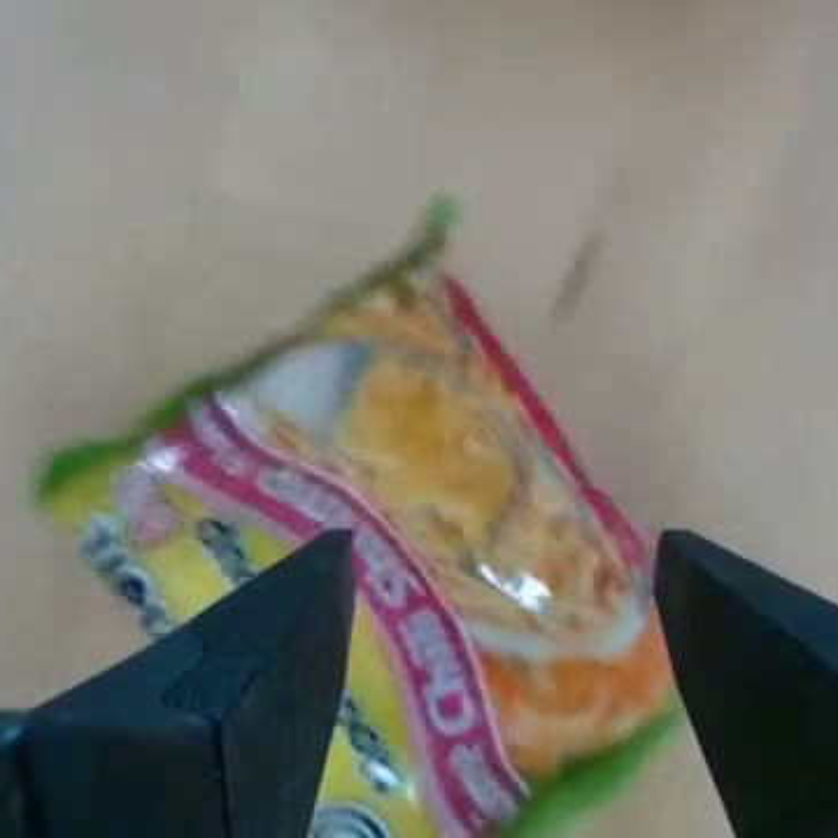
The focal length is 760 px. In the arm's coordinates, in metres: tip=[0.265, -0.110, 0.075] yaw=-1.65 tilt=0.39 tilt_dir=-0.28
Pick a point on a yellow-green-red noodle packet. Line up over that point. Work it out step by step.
Yellow-green-red noodle packet: pixel (406, 559)
Going straight down, the gripper lands at: (464, 526)
Offset right in the image ≈ -0.012 m
Offset up in the image ≈ -0.007 m
Image right, in the arm's axes = (cos(yaw), sin(yaw)) = (cos(-1.65), sin(-1.65)) = (-0.079, -0.997)
Image up, in the arm's axes = (-sin(yaw), cos(yaw)) = (0.997, -0.079)
Move = offset right × image right + offset up × image up = -0.012 × (-0.079, -0.997) + (-0.007) × (0.997, -0.079) = (-0.006, 0.013) m
Target = tip + move = (0.265, -0.110) + (-0.006, 0.013) = (0.259, -0.097) m
Length of the move = √((-0.006)² + 0.013²) = 0.014 m
Lined up before the move (within 0.02 m)? 0.014 < 0.02, so yes
